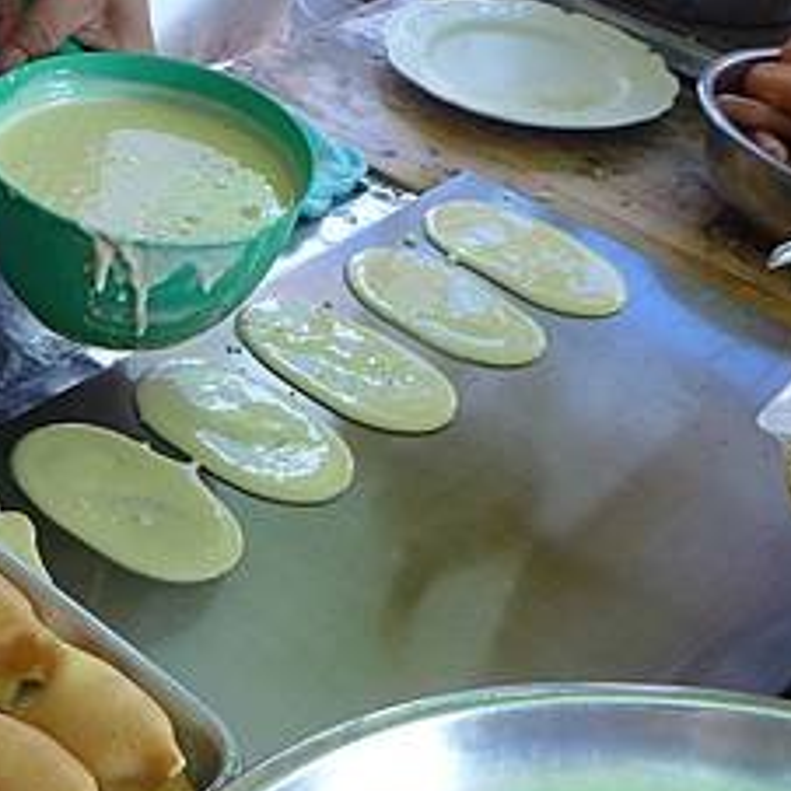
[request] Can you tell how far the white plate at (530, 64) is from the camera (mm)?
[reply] 1659 mm.
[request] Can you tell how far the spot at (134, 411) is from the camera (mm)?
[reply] 1288 mm.
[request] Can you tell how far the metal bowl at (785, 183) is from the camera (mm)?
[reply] 1450 mm.
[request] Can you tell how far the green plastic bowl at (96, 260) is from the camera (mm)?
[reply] 1145 mm.
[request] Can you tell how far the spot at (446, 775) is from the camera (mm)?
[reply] 1032 mm.
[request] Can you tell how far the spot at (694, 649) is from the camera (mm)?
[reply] 1212 mm.
